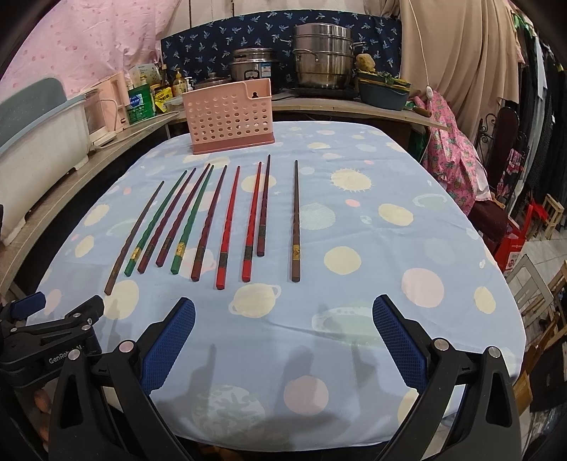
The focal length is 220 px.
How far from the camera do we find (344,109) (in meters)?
0.656

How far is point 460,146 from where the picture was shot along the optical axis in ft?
2.277

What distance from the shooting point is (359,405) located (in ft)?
0.364

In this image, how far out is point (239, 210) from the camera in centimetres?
27.3

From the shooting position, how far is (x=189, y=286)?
7.53 inches

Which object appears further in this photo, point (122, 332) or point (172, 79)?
point (172, 79)

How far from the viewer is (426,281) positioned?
0.590ft

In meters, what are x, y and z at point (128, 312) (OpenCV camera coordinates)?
(-0.154, 0.073, 0.167)

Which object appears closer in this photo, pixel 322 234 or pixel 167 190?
pixel 322 234

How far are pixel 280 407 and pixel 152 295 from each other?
155mm

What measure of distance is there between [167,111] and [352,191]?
106.7 centimetres

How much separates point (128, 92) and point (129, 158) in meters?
0.388

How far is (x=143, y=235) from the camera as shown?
0.796 feet

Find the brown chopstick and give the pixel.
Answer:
[296,224]

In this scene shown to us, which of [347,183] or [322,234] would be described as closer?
[322,234]

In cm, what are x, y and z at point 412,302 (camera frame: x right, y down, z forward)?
(11.3, 5.7, 16.6)

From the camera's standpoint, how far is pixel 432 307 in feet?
0.521

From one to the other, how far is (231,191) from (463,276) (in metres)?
0.319
